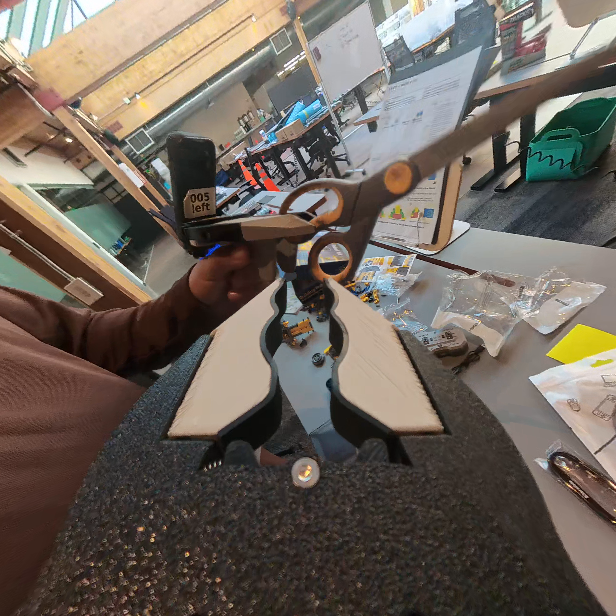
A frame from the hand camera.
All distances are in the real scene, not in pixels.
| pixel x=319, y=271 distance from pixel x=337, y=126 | 3.8 m |
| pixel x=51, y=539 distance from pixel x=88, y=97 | 7.4 m |
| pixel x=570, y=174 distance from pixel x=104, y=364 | 2.5 m |
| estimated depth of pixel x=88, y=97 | 4.9 m |
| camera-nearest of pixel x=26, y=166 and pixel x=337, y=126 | Pixel x=337, y=126 |
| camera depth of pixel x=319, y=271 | 0.2 m |
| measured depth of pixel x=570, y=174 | 1.6 m |
